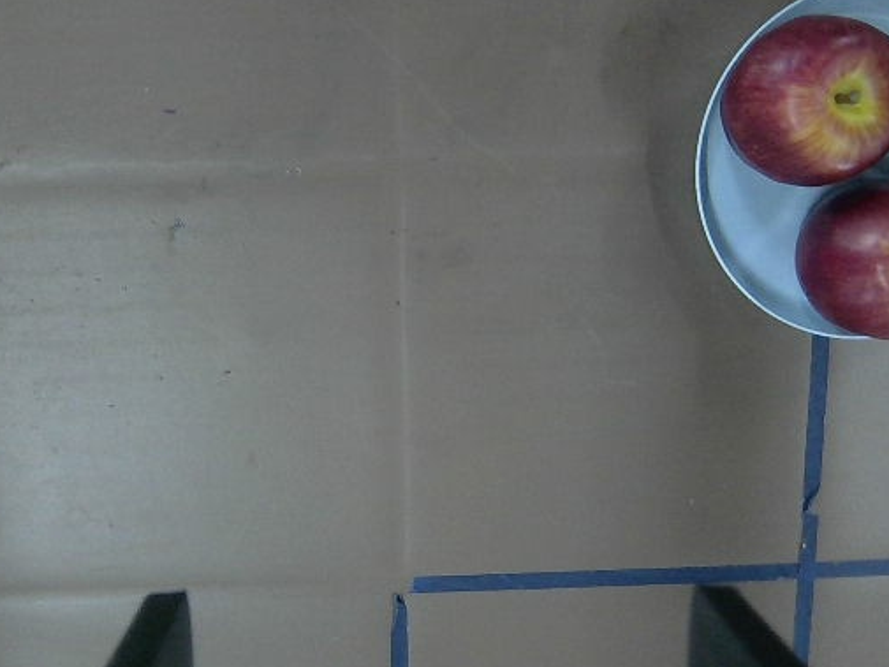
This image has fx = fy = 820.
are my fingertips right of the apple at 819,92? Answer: no
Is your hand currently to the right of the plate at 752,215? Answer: no
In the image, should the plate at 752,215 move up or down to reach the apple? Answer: up
